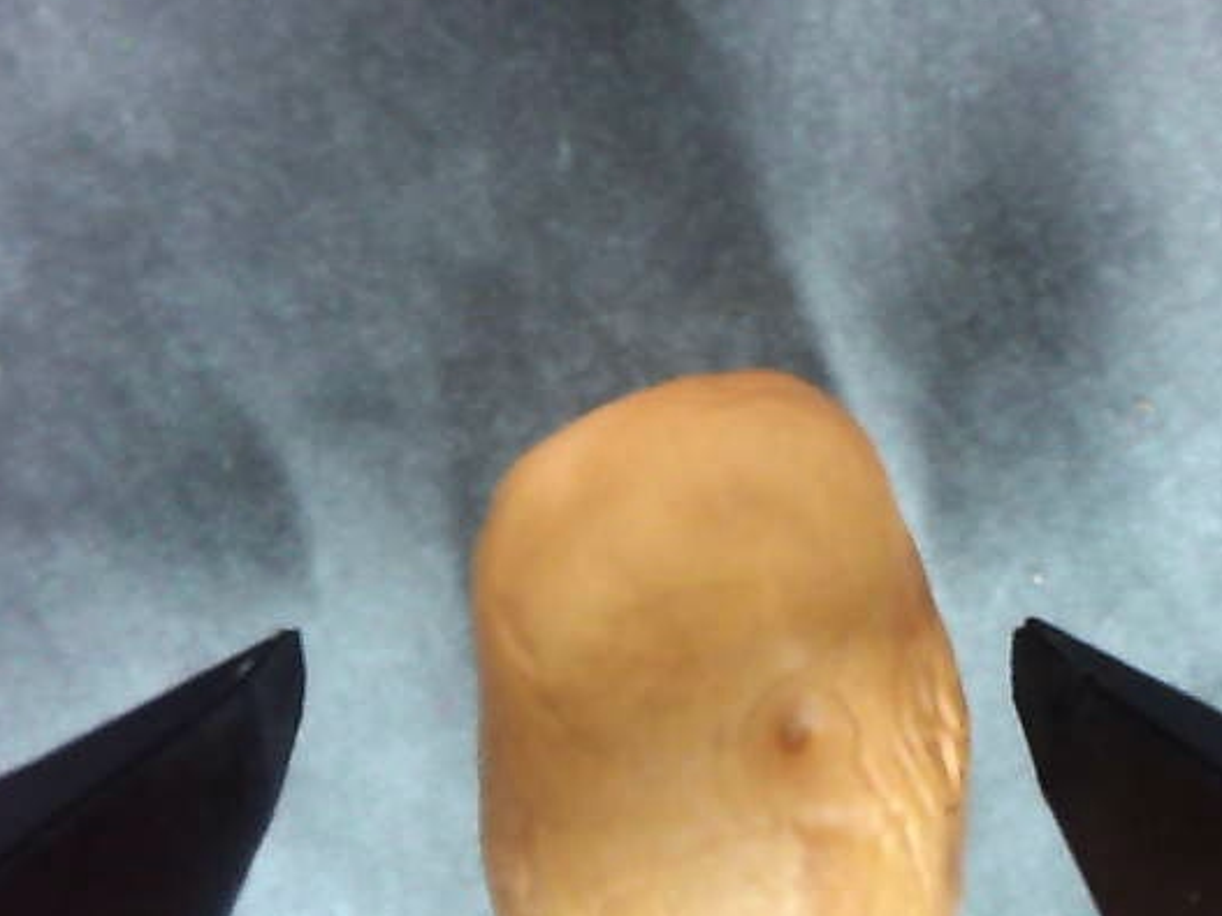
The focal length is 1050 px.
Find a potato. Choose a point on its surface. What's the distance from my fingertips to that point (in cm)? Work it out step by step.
Where the fingertips would meet: pixel (661, 659), depth: about 13.3 cm
Potato: pixel (724, 733), depth: about 10.0 cm
Ahead = object depth - fingertip depth = 10.0 - 13.3 = -3.3 cm
Right of the fingertips: about 0.6 cm
Down from the fingertips: about 0.0 cm
Distance = sqrt(ahead^2 + right^2 + down^2) = sqrt((-3.3)^2 + 0.6^2 + 0.0^2) = 3.4 cm
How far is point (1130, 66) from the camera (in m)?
0.152
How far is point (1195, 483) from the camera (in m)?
0.164
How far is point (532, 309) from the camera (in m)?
0.147
